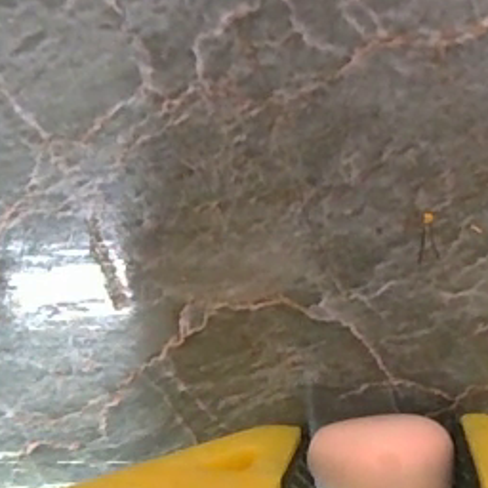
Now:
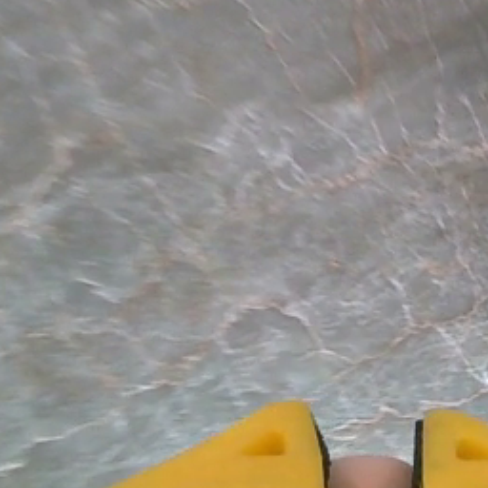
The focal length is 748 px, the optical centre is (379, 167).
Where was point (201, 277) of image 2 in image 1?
[109, 250]
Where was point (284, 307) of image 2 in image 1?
[311, 306]
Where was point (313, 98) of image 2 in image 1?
out of view
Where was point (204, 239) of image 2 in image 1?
[112, 168]
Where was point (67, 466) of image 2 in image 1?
out of view
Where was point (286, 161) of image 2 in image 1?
out of view
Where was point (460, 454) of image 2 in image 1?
on the gripper
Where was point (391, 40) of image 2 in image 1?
out of view
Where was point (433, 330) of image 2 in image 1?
out of view
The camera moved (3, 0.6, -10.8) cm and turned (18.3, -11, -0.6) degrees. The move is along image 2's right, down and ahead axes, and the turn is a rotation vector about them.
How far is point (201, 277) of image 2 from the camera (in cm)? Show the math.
Same point in image 1: (109, 250)
Lens distortion: small
Without the rotation = (109, 250) rotated by (-18.3, 11, 0.6) degrees = (245, 497)
Disparity in y = 497 - 277 = 220 px
Pixels from centre = 497 - 167 = 330 px
Depth = (focal length * move down - pixels from centre * move ahead) / disparity = (748 * 0.6 - 330 * (-10.8)) / 220 = (448.8 - (-3564)) / 220 = 4012.8 / 220 = 18.2 cm
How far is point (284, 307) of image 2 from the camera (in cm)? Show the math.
Same point in image 1: (311, 306)
Lens distortion: small
Without the rotation = (311, 306) rotated by (-18.3, 11, 0.6) degrees = (454, 580)
Disparity in y = 580 - 307 = 273 px
Pixels from centre = 580 - 167 = 413 px
Depth = (focal length * move down - pixels from centre * move ahead) / disparity = (748 * 0.6 - 413 * (-10.8)) / 273 = (448.8 - (-4460.4)) / 273 = 4909.2 / 273 = 18.0 cm
